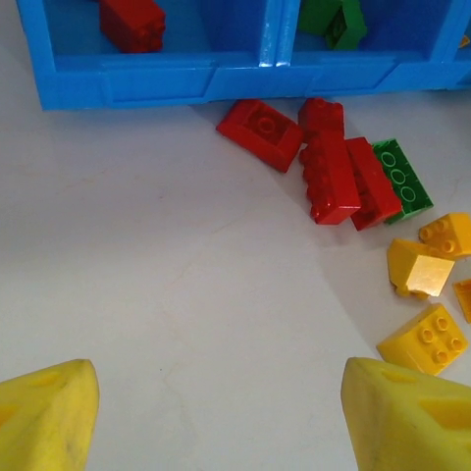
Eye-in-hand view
If the image is read out row by row starting from the top, is the green brick located at x=318, y=14 reached after the red lego located at x=266, y=132?
(a) no
(b) yes
(a) no
If only the gripper can be moved, which way, left or right, should it go in the camera image to line up with the green brick located at x=318, y=14?
(a) right
(b) left
(a) right
Counting items across the picture from one side, which side, left or right, should you count from for the red lego located at x=266, y=132 to be counted after the green lego located at x=407, y=186?
(a) right
(b) left
(a) right
